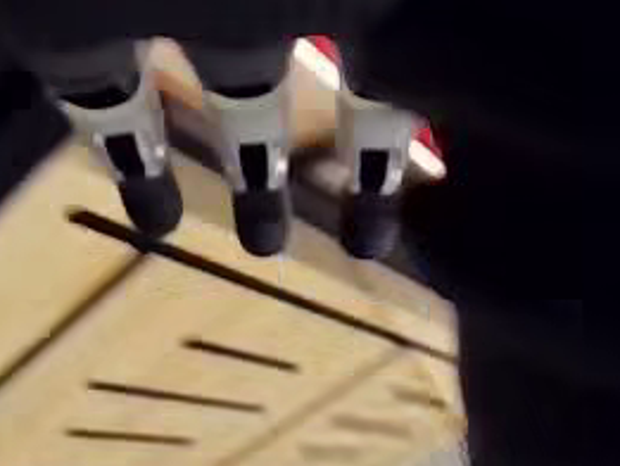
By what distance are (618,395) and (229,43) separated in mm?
56

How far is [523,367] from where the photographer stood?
0.071 m

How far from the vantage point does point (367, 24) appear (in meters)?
0.068

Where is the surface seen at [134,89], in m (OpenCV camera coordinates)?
(-0.032, -0.025, 0.138)

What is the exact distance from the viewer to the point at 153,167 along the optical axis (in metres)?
0.157

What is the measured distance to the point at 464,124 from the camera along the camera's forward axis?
0.222ft

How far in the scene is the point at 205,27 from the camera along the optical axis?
0.082 metres

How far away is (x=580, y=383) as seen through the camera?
0.221 feet

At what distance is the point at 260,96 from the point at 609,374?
9.7 centimetres

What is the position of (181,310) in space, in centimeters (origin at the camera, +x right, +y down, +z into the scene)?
(-14.0, 8.4, 77.5)

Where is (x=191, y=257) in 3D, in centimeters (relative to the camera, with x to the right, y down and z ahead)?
(-11.9, 2.6, 72.2)

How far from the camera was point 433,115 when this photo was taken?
0.070m

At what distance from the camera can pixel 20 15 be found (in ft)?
0.283

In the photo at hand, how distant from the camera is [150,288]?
0.730m
